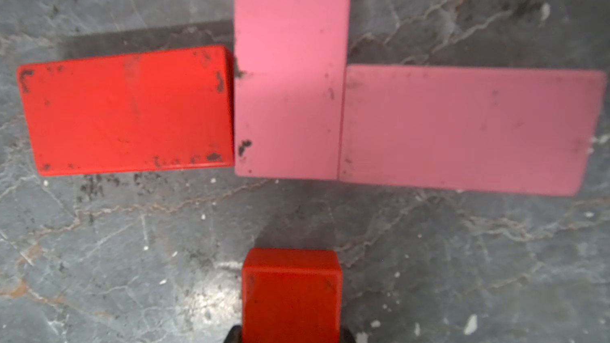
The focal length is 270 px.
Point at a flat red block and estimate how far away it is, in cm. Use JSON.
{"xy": [126, 109], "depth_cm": 7.6}
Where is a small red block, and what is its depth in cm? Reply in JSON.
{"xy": [290, 290], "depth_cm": 8.1}
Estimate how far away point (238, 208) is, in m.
0.093
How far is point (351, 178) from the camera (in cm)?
7.4
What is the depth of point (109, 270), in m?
0.103
